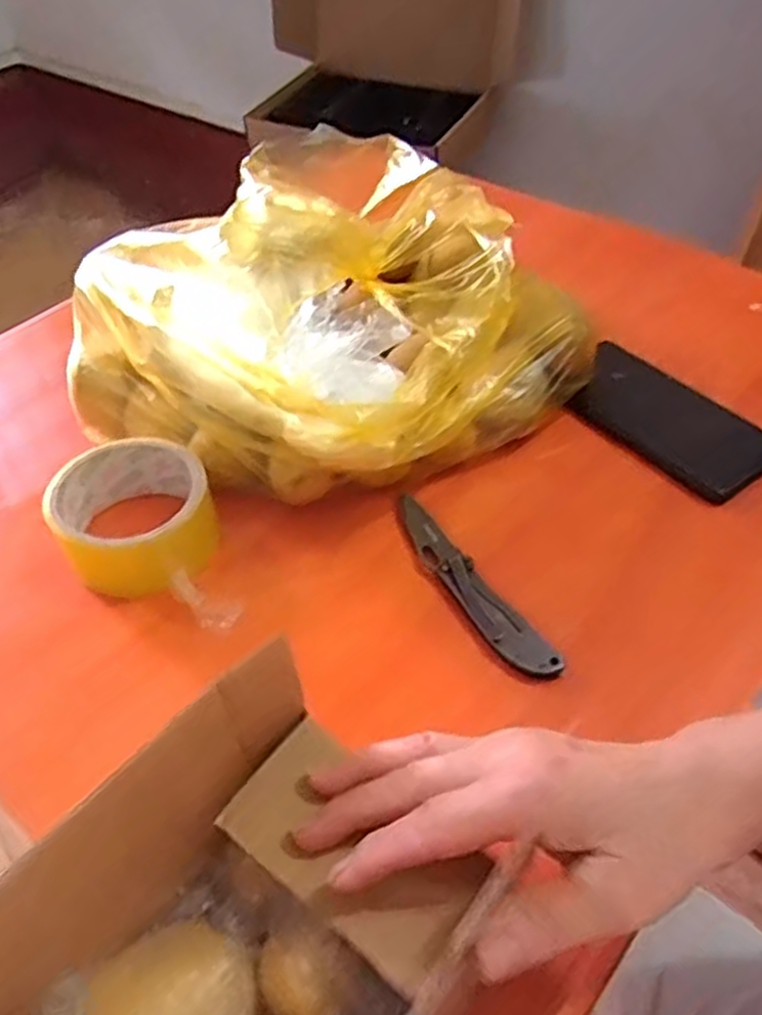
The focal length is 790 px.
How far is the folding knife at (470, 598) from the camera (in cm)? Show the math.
Edge pixels: (396, 505), (556, 678)
Actual size across the line of sight ~ 13.8 cm
Size in the image = sqrt((556 - 396)**2 + (678 - 505)**2) = 236 px
Distance from the camera = focal length * actual size / size in the image = 790 * 13.8 / 236 = 46.2 cm
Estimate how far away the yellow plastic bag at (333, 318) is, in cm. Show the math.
Edge pixels: (74, 321), (592, 324)
Actual size across the line of sight ~ 36.2 cm
Size in the image = sqrt((592 - 74)**2 + (324 - 321)**2) = 518 px
Distance from the camera = focal length * actual size / size in the image = 790 * 36.2 / 518 = 55.2 cm
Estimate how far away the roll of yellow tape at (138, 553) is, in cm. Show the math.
Edge pixels: (44, 519), (217, 519)
Actual size across the line of sight ~ 10.8 cm
Size in the image = 217 - 44 = 173 px
Distance from the camera = focal length * actual size / size in the image = 790 * 10.8 / 173 = 49.3 cm
